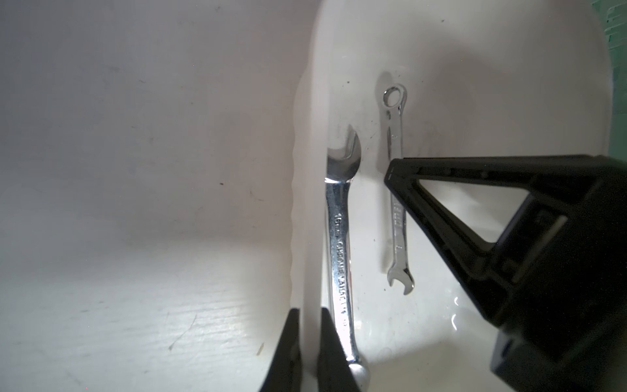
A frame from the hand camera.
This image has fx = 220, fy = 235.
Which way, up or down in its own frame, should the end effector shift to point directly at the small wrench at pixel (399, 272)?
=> down
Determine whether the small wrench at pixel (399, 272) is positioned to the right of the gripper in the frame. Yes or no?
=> Yes.
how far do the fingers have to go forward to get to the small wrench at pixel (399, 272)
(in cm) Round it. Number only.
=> 6
